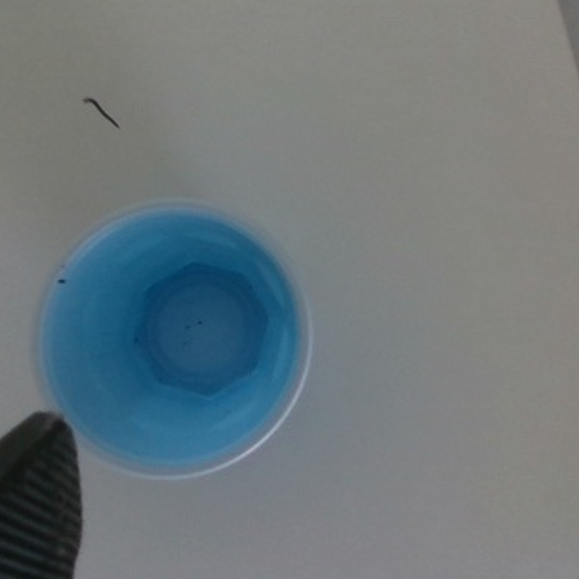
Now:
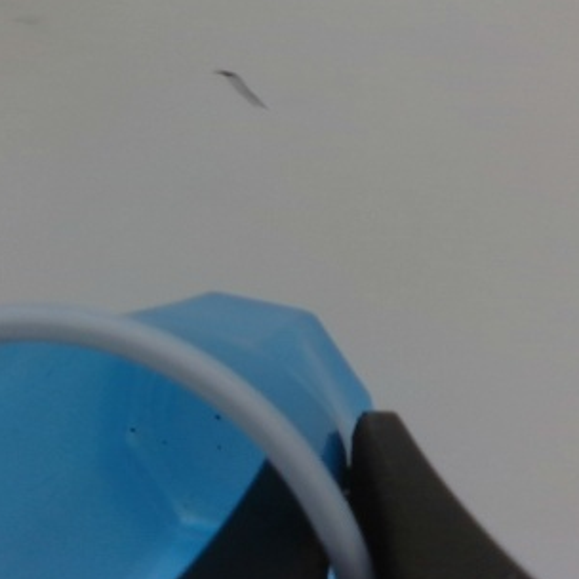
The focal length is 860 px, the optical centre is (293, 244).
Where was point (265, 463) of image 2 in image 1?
on the gripper
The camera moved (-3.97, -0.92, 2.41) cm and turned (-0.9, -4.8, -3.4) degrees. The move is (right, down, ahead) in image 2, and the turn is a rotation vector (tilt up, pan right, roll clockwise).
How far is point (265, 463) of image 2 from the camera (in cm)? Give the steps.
Match in image 1: it moves with the camera, so can't triangulate
Estimated depth ~ 9.9 cm
